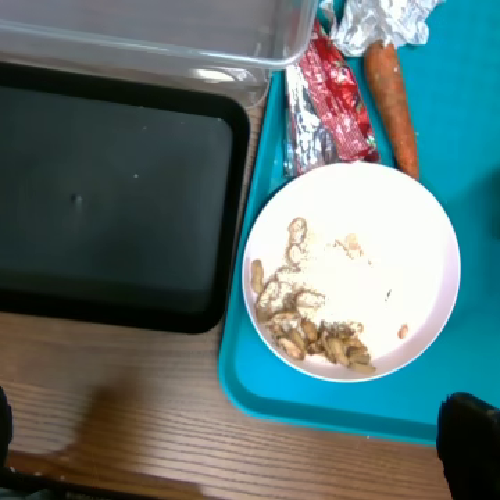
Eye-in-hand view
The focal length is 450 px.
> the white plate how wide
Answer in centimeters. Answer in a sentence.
I'd estimate 18.5 centimeters.
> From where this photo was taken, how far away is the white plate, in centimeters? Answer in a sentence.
Its depth is about 39.4 centimeters.
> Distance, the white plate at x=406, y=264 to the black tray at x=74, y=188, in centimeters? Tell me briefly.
Straight line: 29.2 centimeters.
